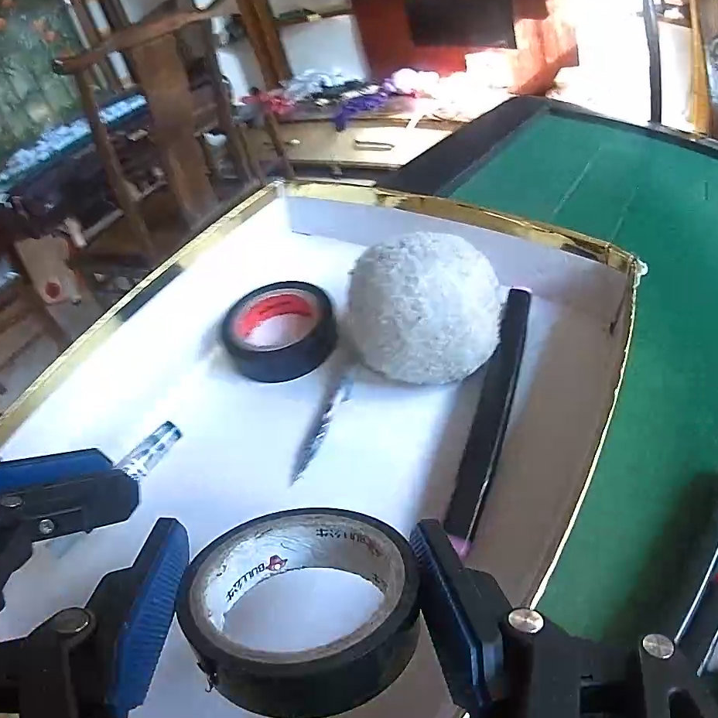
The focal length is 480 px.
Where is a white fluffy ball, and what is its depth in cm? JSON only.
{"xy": [422, 299], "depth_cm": 16.7}
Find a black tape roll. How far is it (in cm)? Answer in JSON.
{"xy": [336, 677], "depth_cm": 8.0}
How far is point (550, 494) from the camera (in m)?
0.160
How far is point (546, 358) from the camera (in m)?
0.200
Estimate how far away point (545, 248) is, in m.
0.207
